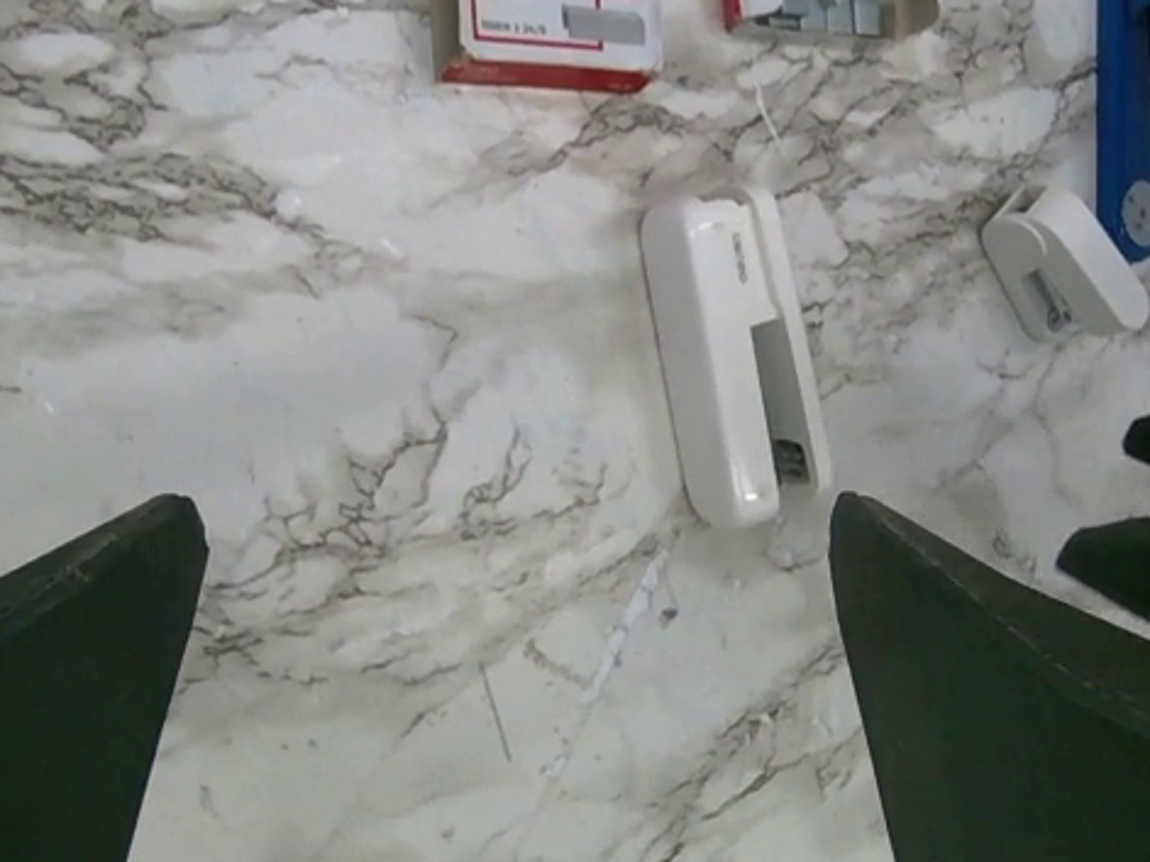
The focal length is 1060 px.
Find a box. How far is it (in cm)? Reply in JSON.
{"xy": [543, 6], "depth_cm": 30.2}
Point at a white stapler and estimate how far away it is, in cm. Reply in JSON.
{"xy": [1060, 267], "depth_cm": 40.0}
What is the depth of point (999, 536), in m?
0.423
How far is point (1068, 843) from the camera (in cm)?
8.1
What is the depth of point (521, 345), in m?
0.316
